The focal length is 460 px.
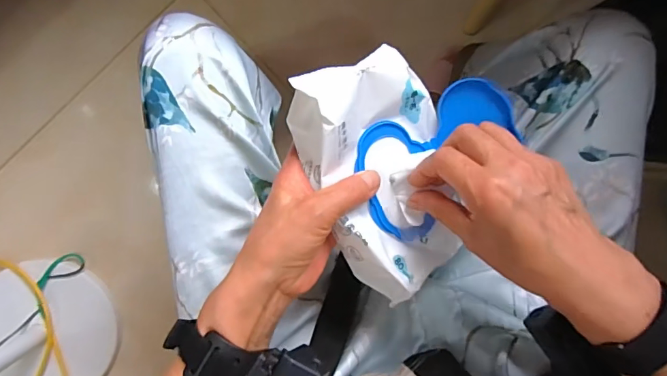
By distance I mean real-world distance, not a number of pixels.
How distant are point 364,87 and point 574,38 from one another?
0.799ft

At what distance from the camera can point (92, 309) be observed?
36.05 inches

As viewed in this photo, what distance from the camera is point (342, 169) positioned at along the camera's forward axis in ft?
1.089

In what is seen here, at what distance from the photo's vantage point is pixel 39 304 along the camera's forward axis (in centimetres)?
87.6

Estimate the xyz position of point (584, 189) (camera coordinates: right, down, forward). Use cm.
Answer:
(22.3, 0.2, 40.5)

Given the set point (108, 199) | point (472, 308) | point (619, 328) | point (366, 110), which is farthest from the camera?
point (108, 199)

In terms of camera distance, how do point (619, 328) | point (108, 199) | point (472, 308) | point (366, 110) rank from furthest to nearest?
point (108, 199)
point (472, 308)
point (366, 110)
point (619, 328)

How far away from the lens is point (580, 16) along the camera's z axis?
1.484 ft

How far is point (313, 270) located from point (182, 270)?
12.7cm

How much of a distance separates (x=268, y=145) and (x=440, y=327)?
231 millimetres

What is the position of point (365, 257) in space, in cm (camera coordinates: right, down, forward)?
(2.4, 5.2, 34.2)

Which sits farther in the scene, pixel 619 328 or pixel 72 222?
pixel 72 222

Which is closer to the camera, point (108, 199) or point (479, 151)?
point (479, 151)

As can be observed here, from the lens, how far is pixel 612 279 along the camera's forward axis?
269 millimetres

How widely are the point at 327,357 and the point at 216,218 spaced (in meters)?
0.156

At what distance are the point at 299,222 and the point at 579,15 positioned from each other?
36.3 centimetres

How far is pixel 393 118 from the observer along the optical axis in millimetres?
346

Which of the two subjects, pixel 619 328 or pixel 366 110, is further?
pixel 366 110

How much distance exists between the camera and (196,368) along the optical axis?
299 mm

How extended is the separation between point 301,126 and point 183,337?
0.546ft

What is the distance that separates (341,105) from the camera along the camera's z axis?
30.7 cm

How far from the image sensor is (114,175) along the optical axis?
35.47 inches

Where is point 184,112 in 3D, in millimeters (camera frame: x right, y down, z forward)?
(-128, -65, 391)
